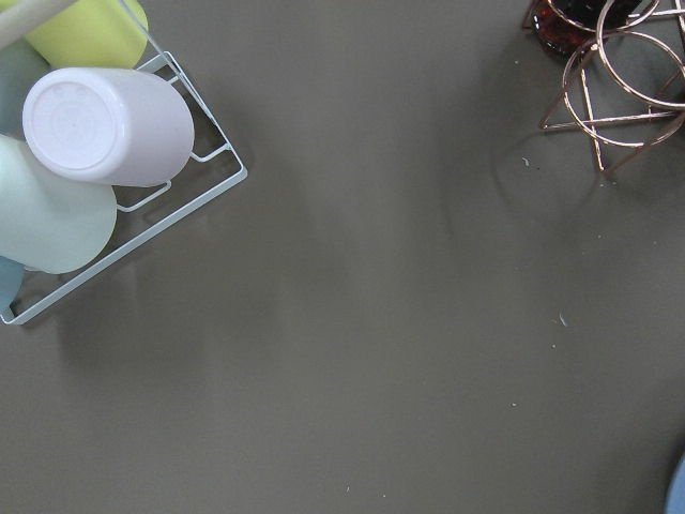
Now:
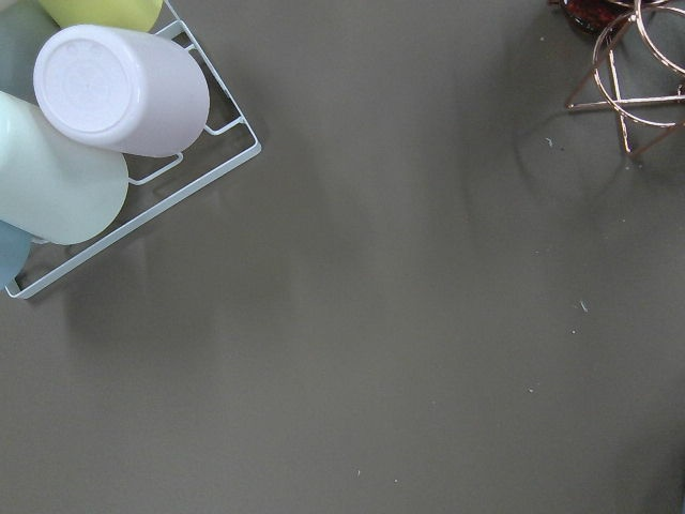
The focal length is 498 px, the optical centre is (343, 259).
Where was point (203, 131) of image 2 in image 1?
[190, 158]
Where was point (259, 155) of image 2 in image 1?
[245, 180]
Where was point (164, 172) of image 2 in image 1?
[153, 199]
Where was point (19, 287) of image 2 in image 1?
[14, 314]
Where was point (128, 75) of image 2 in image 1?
[113, 114]
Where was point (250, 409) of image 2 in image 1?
[241, 429]
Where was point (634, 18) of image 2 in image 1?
[596, 47]
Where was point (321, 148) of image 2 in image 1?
[305, 172]
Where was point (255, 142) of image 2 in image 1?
[241, 168]
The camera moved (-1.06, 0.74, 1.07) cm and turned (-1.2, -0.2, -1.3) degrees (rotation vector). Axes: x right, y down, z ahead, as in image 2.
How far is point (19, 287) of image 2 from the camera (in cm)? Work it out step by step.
Same point in image 1: (14, 314)
Lens distortion: small
Without the rotation = (14, 314) rotated by (1.2, 0.2, 1.3) degrees = (16, 296)
Shift in y = 296 - 287 = 9 px, too small to triangulate
Depth ≈ 39.8 cm
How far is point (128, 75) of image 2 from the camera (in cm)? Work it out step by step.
Same point in image 1: (113, 114)
Lens distortion: small
Without the rotation = (113, 114) rotated by (1.2, 0.2, 1.3) degrees = (117, 98)
Shift in y = 98 - 75 = 23 px
Pixels from centre = 98 - 259 = -161 px
Depth = (focal length * move down - pixels from centre * move ahead) / shift = (498 * 0.74 - (-161) * 1.07) / 23 = (368.52 - (-172.27)) / 23 = 540.79 / 23 = 23.5 cm
